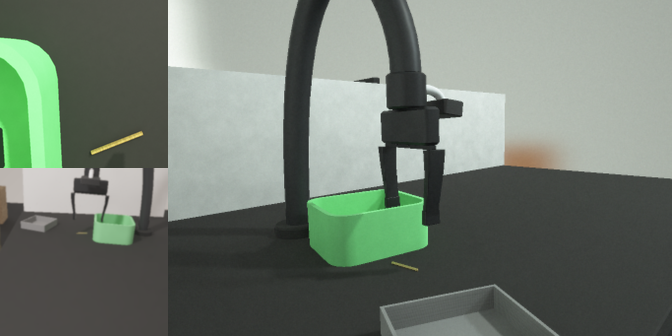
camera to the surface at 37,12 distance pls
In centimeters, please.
20.9 centimetres.

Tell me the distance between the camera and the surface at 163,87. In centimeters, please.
21.7 centimetres.

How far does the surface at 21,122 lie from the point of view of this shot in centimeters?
22.0 centimetres.

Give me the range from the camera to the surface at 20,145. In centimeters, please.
22.3 centimetres.

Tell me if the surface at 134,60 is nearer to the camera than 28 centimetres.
Yes.

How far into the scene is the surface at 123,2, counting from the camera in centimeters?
20.6 centimetres.

